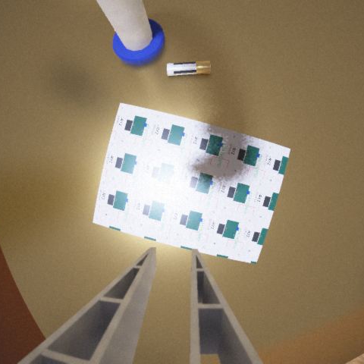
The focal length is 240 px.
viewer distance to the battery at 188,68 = 0.343 meters
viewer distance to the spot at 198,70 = 0.344 meters
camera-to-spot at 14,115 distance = 0.380 meters
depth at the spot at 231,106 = 0.365 meters
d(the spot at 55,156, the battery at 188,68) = 0.276 meters
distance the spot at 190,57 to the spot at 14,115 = 0.359 meters
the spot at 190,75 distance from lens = 0.363 meters
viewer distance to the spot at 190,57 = 0.360 meters
